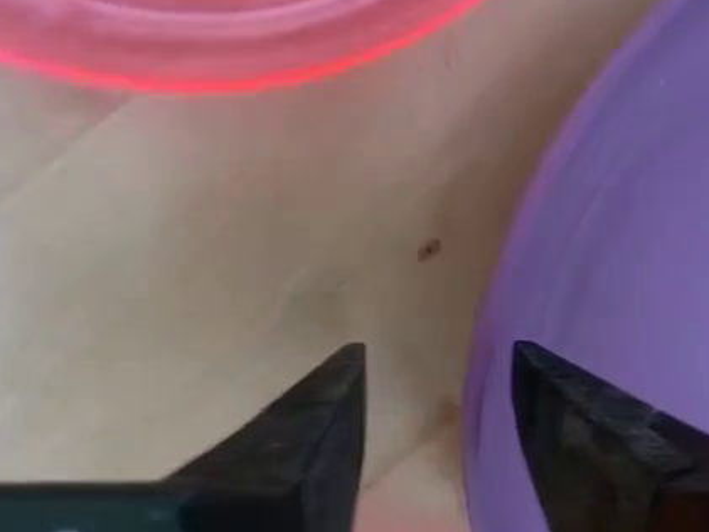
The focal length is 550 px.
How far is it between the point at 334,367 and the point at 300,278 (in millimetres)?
23

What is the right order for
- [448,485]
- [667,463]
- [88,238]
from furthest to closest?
[448,485], [88,238], [667,463]

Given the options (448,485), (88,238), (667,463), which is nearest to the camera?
(667,463)

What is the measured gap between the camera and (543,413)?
0.086 metres

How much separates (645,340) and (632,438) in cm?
6.5

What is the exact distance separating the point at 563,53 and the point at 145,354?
99 mm

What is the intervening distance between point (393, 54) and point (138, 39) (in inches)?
1.65

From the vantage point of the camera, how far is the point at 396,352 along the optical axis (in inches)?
4.54

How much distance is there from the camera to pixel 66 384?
0.345 feet

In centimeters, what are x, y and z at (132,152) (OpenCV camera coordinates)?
(-3.7, -1.9, 9.6)

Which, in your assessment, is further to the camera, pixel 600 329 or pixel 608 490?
pixel 600 329

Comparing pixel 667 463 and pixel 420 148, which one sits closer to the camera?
pixel 667 463

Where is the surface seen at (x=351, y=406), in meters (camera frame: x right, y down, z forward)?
(0.000, 0.022, 0.084)

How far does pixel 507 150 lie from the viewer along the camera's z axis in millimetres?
107

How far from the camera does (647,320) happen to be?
4.66 inches

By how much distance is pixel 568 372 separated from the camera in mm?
86

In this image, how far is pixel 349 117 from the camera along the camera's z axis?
100 mm

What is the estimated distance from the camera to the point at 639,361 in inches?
4.74

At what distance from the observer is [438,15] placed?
0.317 feet

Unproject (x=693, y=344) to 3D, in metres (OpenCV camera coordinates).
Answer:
(0.080, 0.018, 0.122)

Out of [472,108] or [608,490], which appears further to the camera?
[472,108]

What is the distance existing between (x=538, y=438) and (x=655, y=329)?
0.169 ft

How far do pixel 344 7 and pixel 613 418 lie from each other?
0.077m
